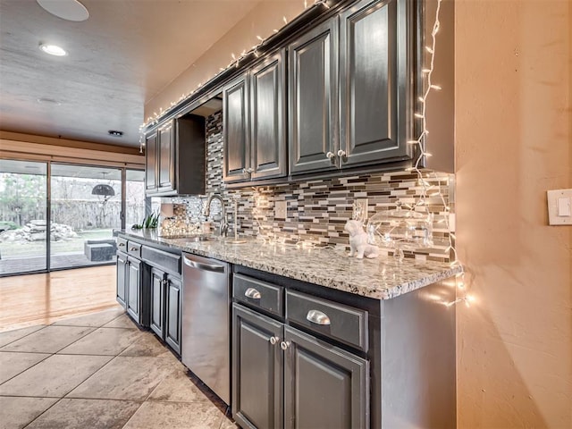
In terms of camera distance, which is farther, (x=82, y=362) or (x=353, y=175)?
(x=82, y=362)

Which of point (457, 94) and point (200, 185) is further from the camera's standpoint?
point (200, 185)

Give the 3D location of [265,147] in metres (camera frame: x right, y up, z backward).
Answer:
(-0.12, 0.42, -1.88)

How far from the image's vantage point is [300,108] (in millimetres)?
1622

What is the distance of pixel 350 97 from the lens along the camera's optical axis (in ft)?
4.50

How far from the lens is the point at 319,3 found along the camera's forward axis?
4.82ft

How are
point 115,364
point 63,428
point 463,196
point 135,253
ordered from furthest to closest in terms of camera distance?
point 135,253
point 115,364
point 63,428
point 463,196

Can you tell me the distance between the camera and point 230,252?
1700 mm

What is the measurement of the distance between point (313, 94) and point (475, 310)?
125 cm

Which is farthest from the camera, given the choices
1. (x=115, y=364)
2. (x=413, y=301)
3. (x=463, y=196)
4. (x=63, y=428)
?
(x=115, y=364)

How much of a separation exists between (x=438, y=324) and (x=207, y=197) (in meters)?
2.51

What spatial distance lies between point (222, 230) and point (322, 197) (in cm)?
104

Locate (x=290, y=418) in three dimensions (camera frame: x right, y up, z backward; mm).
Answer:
(20, -830, -1235)

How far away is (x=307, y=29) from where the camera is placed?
1.58m

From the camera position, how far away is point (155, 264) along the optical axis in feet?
7.99

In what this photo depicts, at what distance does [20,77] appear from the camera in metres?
3.24

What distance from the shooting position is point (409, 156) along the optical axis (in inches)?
46.1

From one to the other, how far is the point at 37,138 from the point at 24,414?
18.0 feet

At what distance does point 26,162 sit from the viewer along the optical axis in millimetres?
5426

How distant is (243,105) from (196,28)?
0.90 m

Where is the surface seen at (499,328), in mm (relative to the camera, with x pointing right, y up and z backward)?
(860, -460, -1227)

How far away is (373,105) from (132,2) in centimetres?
191

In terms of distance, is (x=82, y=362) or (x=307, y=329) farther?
(x=82, y=362)
